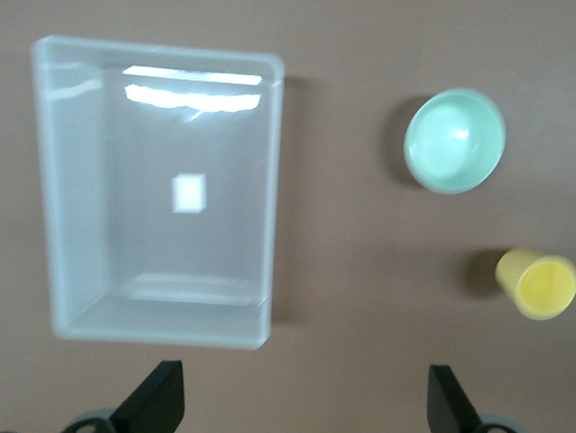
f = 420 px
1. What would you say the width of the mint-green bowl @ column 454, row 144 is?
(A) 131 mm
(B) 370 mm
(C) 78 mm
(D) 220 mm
A
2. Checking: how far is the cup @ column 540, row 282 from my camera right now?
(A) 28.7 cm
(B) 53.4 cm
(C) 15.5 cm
B
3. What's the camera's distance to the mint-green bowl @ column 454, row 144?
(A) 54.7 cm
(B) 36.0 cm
A
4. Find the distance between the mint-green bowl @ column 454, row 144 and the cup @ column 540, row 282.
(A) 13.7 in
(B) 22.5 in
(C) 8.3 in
C
